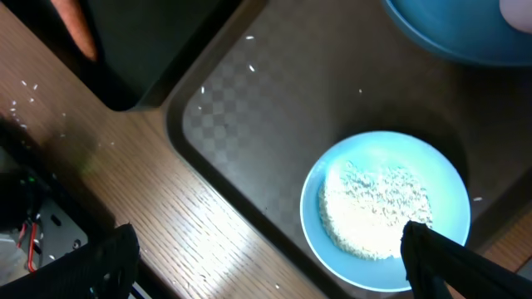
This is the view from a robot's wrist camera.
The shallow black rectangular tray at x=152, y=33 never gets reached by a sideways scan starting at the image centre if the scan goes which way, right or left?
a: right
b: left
a: right
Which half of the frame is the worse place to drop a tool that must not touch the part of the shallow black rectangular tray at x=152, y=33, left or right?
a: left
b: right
a: left
